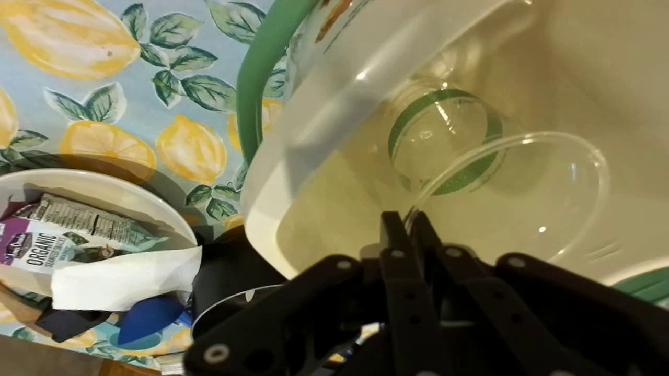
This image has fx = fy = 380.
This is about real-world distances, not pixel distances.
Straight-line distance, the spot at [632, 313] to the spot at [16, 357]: 1.657 m.
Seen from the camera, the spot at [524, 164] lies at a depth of 0.258 m.
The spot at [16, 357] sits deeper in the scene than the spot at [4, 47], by 0.941 m.
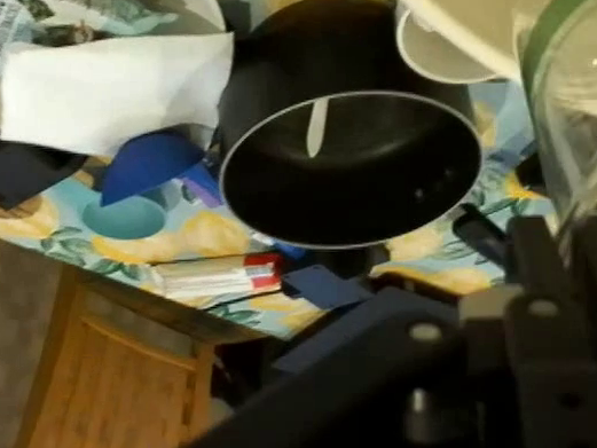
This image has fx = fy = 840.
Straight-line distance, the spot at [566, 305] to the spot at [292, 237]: 0.544 m.
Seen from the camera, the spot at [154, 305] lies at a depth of 1.614 m.
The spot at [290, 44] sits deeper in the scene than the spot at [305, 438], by 0.461 m.
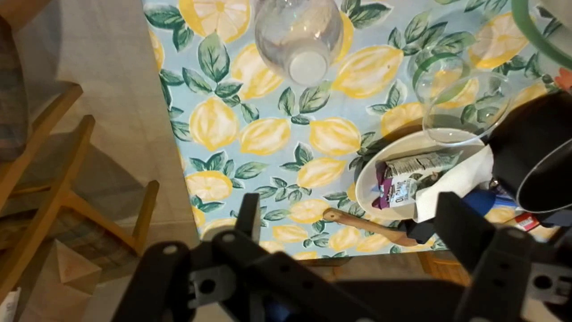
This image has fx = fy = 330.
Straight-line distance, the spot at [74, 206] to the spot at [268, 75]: 0.970 m.
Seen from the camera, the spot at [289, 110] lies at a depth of 0.451 m.
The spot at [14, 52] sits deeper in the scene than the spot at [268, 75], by 0.287 m.
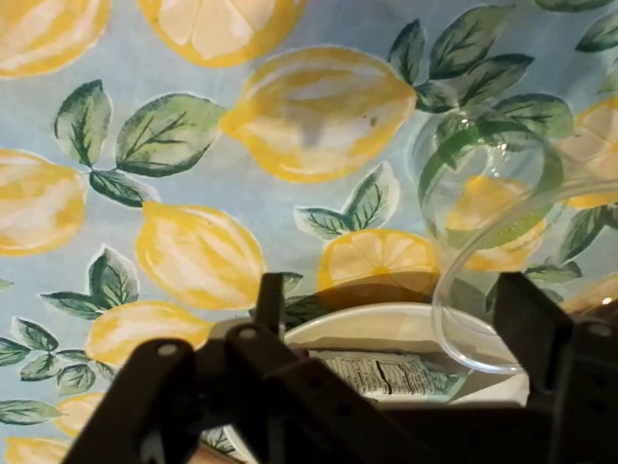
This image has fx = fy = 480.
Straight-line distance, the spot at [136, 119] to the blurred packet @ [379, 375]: 0.219 m.
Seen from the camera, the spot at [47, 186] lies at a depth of 0.247 m.
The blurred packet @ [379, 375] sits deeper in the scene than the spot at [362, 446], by 0.249 m.
